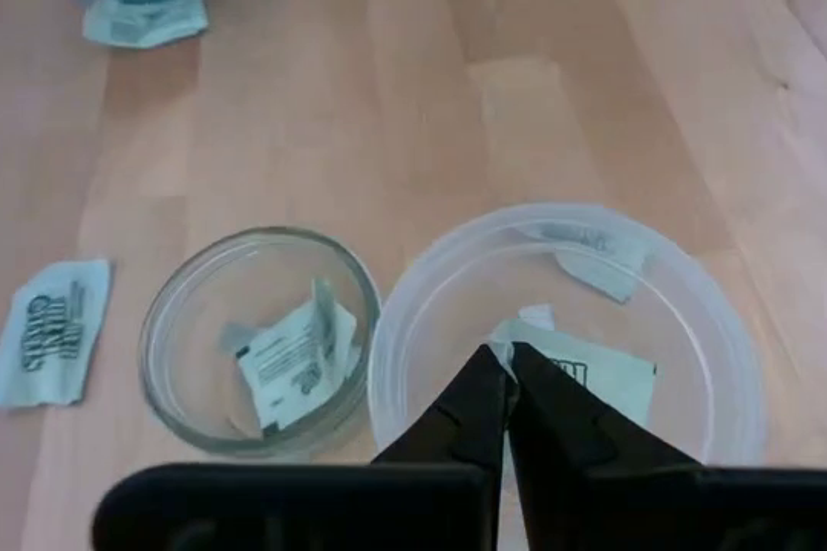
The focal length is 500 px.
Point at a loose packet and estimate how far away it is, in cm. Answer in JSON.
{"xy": [51, 331], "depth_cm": 19.4}
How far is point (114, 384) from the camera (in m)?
0.188
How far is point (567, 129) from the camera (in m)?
0.237
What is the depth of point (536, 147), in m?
0.233
